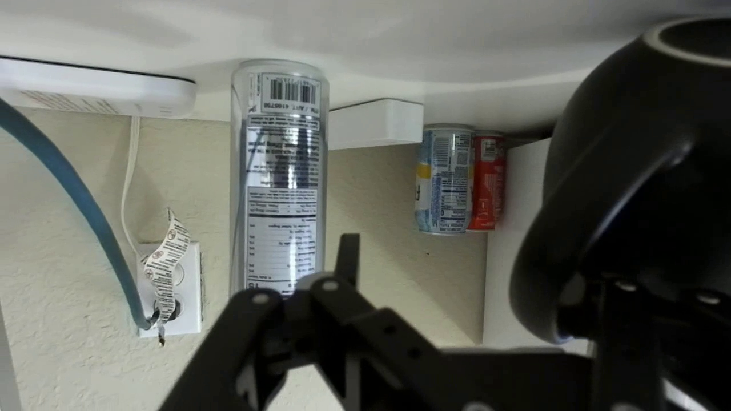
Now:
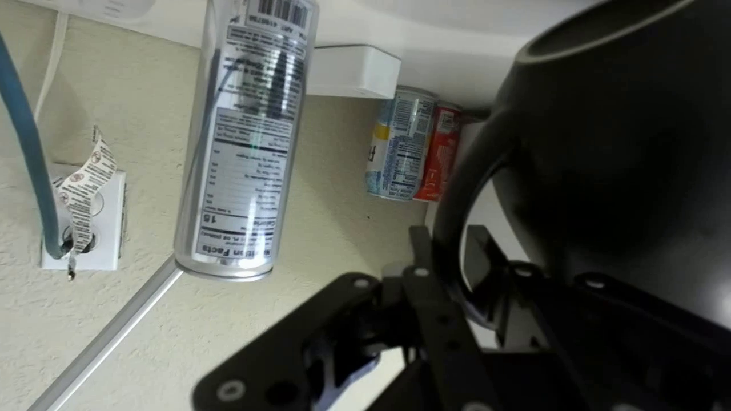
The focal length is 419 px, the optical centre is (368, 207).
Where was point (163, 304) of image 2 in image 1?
hidden
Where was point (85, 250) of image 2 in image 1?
[172, 317]
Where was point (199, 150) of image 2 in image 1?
[239, 225]
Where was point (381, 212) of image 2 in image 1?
[439, 247]
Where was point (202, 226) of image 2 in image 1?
hidden
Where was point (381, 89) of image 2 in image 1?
[408, 136]
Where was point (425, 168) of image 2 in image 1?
[474, 198]
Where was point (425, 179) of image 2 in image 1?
[477, 209]
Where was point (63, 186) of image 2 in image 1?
[147, 263]
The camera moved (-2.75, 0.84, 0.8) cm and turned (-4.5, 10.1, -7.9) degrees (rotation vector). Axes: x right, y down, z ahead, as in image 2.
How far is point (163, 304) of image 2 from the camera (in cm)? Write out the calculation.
Match in image 1: hidden, so can't triangulate
Depth ~ 49.9 cm
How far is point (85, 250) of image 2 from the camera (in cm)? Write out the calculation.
Match in image 1: (172, 317)
Lens distortion: small
Corrected for the turn = (172, 317) rotated by (4.5, -10.1, 7.9) degrees = (64, 257)
Shift in x = 64 - 85 = -21 px
Pixels from centre = 64 - 368 = -304 px
Depth = (focal length * move right - pixels from centre * move ahead) / shift = (419 * (-2.75) - (-304) * 0.8) / (-21) = (-1152.25 - (-243.2)) / (-21) = -909.05 / (-21) = 43.3 cm
